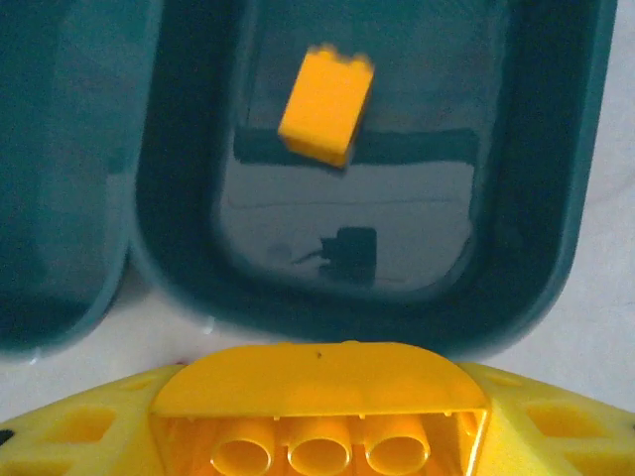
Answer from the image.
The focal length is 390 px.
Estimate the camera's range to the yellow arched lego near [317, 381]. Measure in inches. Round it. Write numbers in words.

Three inches.

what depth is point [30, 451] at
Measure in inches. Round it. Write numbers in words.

Two inches.

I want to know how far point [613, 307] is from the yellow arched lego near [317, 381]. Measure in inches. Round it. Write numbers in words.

Seven inches.

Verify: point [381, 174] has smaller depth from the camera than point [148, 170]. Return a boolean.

False

